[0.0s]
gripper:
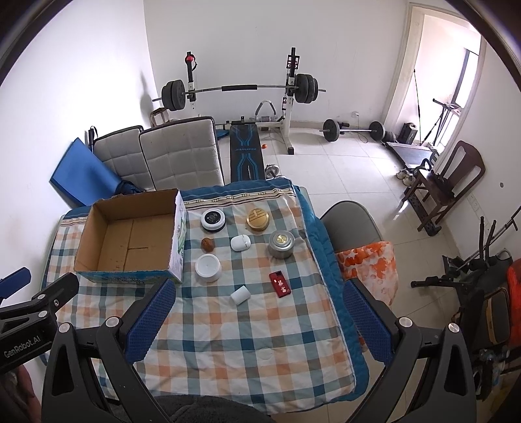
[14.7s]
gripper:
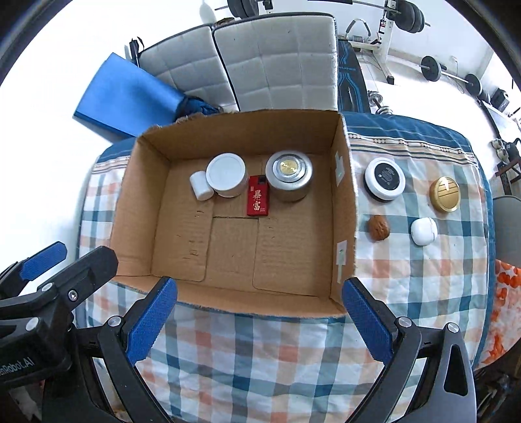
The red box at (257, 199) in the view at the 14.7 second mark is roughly 3.4 cm across.
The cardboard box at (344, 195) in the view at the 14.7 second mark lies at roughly 23.7 cm from the camera.
